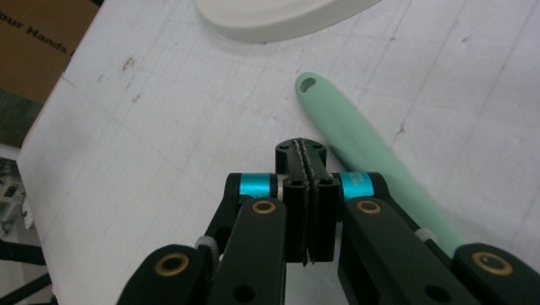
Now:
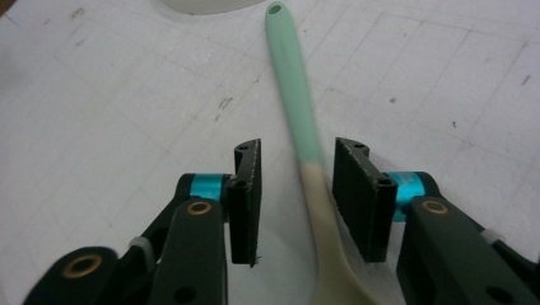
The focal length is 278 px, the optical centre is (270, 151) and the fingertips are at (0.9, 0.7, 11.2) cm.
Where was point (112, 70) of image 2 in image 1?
[178, 128]
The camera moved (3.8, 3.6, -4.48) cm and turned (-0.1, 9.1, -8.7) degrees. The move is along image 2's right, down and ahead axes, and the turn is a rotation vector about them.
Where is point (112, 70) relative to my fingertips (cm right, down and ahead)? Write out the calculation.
In image 1: (178, 128)
Lens distortion: small
Without the rotation = (178, 128) rotated by (0.1, -9.1, 8.7) degrees = (131, 108)
Parallax in y = 108 - 70 = 38 px
Pixels from centre = 108 - 151 = -43 px
Depth = (focal length × move down - pixels from centre × move ahead) / parallax = (278 × 3.6 - (-43) × (-4.48)) / 38 = (1000.8 - 192.64) / 38 = 808.16 / 38 = 21.3 cm
Right of the camera ≈ -12.3 cm
Down from the camera ≈ -6.3 cm
From the fingertips = (right, down, depth) - fingertips = (-12.3, -6.3, 21.3) - (0.9, 0.7, 11.2) = (-13.2, -7.0, 10.1) cm
Between the fingers? no
